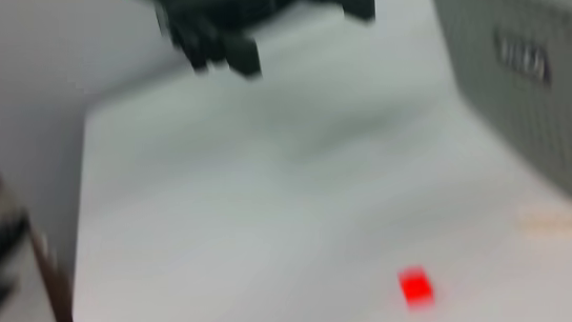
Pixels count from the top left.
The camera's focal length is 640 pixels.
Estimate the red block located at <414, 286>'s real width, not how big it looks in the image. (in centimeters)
Approximately 1.7 cm.
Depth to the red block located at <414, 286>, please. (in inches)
Approximately 14.8 in.
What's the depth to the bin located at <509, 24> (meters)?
Approximately 0.357 m.
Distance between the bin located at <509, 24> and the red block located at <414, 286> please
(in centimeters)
Approximately 16.0 cm.
